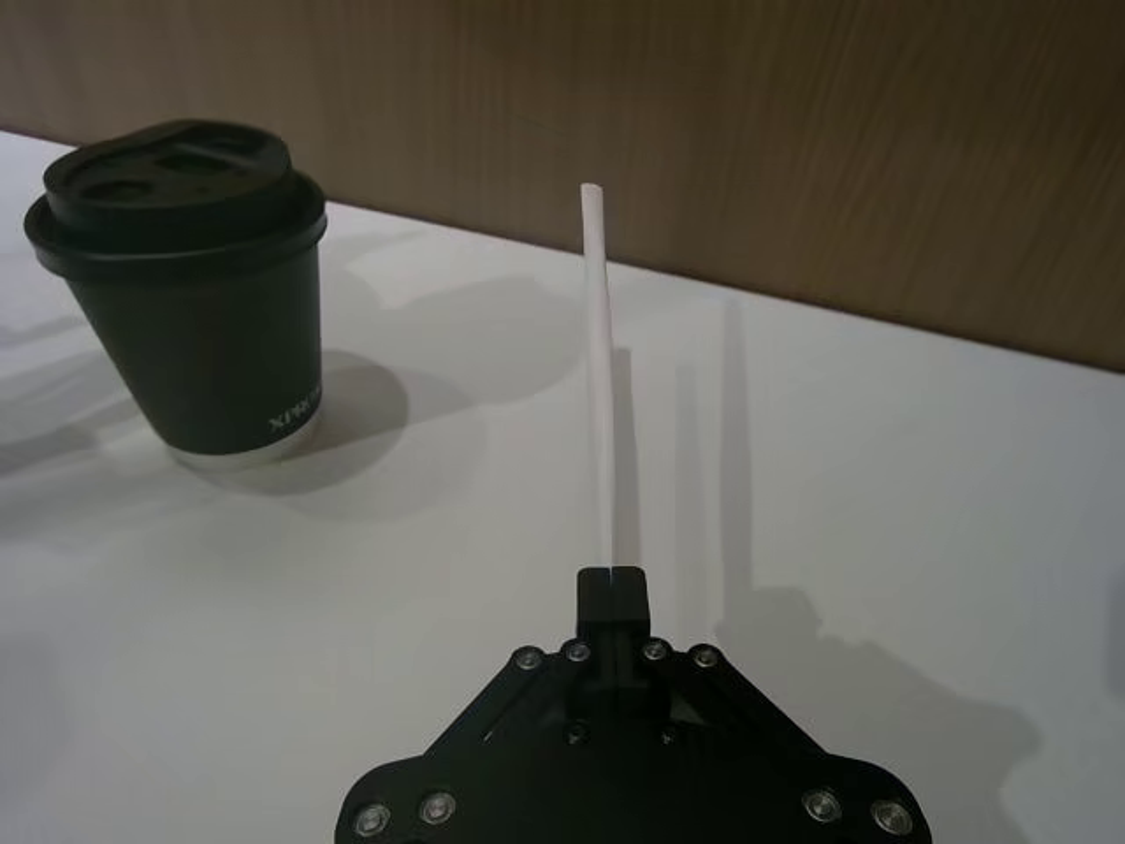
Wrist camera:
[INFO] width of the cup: 3.4 in.
